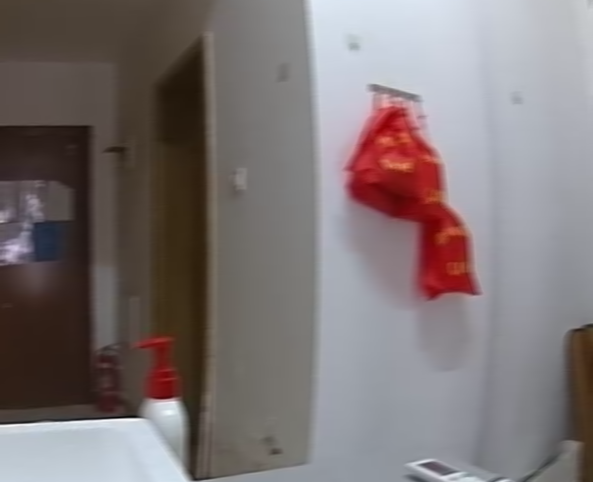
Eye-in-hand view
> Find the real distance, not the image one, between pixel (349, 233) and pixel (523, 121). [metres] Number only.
1.05
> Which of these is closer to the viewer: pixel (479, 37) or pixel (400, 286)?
pixel (400, 286)
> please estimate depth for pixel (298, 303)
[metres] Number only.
1.70
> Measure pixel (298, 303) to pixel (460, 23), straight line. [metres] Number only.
1.27
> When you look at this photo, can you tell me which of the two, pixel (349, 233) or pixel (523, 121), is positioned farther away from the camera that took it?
pixel (523, 121)
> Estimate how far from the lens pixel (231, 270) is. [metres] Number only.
2.13
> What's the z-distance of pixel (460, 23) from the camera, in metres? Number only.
2.00
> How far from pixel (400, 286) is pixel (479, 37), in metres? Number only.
1.09
